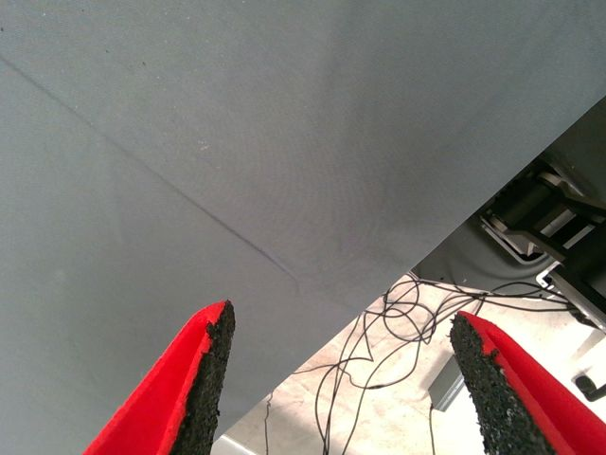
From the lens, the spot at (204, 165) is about 272 mm away.
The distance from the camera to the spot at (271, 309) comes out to 322 mm.
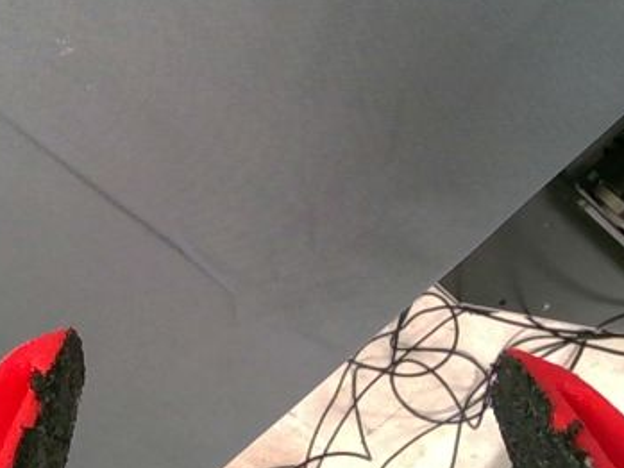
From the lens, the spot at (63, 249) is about 303 mm away.
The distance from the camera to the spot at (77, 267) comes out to 307 mm.
